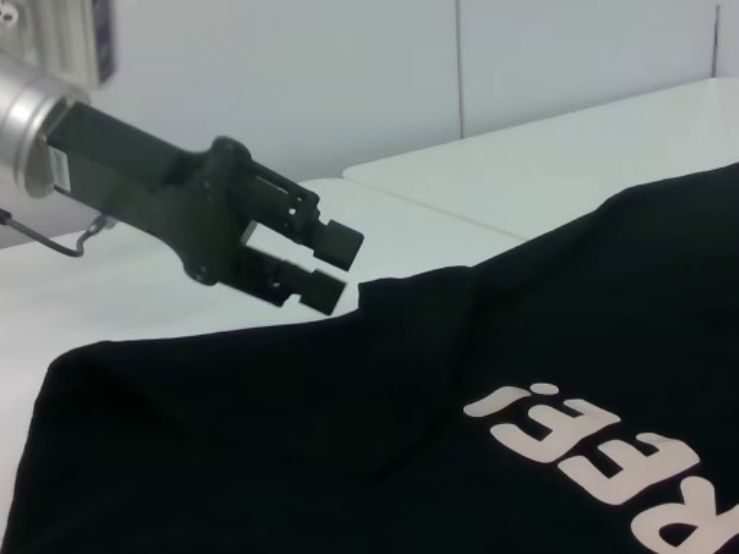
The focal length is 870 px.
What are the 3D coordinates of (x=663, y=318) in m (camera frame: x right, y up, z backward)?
(0.164, -0.023, -0.489)

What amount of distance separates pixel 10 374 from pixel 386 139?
1.678ft

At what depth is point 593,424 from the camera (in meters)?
0.395

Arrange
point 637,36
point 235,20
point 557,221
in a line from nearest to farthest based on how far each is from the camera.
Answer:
point 557,221
point 235,20
point 637,36

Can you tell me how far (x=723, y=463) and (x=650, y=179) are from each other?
16.82 inches

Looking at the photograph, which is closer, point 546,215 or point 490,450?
point 490,450

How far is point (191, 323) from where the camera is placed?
0.551 meters

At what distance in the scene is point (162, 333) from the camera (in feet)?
1.780

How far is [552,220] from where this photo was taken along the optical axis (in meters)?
0.668

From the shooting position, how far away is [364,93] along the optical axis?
891 millimetres

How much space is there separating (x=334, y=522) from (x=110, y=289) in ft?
1.096

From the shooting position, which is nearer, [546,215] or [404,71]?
[546,215]

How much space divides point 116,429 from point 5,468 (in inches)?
2.07

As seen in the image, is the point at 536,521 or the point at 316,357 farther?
the point at 316,357

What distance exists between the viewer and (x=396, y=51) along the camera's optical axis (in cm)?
89.4

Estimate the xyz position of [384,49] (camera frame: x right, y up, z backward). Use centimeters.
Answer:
(1.5, 23.2, -88.7)

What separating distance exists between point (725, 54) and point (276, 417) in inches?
36.02

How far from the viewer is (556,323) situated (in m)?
0.494

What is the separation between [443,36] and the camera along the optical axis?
3.006 feet

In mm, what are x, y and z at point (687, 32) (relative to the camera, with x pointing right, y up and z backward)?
(395, 304, -1083)

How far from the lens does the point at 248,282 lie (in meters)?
0.449

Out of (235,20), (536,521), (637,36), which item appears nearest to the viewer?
(536,521)

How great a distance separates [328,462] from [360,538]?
54 mm
